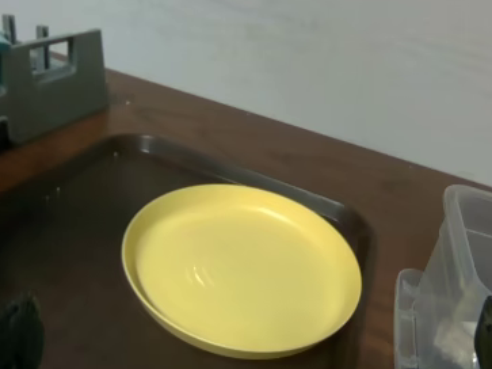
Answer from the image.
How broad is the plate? 18.1cm.
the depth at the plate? 35.2cm.
